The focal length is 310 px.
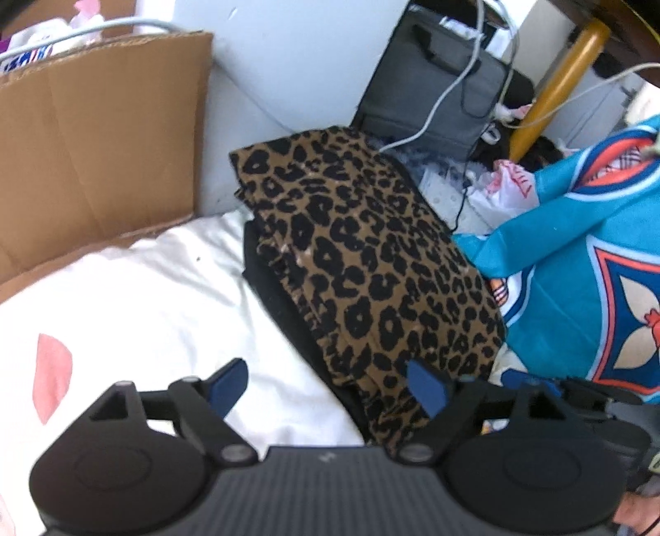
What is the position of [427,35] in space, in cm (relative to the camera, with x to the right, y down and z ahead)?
(16.6, -41.5, 35.0)

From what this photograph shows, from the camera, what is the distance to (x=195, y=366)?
0.668 ft

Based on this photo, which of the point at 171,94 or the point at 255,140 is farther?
the point at 255,140

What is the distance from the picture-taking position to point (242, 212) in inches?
11.90

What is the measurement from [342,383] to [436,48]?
53.1 centimetres

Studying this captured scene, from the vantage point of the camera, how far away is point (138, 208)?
0.778 feet

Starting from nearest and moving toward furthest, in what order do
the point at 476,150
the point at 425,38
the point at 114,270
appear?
the point at 114,270, the point at 425,38, the point at 476,150

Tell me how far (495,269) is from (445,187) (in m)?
0.187

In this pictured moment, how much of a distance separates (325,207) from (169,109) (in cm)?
14.4

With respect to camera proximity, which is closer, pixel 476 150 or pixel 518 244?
pixel 518 244

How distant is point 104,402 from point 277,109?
0.269 m

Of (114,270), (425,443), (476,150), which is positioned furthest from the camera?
(476,150)

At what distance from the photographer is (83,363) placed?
6.92 inches

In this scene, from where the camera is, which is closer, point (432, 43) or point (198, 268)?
point (198, 268)

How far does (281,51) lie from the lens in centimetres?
19.5

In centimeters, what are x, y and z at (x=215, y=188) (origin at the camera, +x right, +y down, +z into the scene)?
(-11.4, -10.4, 28.9)

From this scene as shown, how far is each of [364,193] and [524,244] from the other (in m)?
0.168

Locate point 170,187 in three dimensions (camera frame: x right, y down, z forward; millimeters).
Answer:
(-139, -91, 238)

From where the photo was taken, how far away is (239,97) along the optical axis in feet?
0.704

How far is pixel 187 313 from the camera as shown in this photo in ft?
0.713

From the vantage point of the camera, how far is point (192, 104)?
0.176 metres

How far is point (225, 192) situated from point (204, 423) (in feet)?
0.918

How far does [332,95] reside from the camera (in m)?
0.262
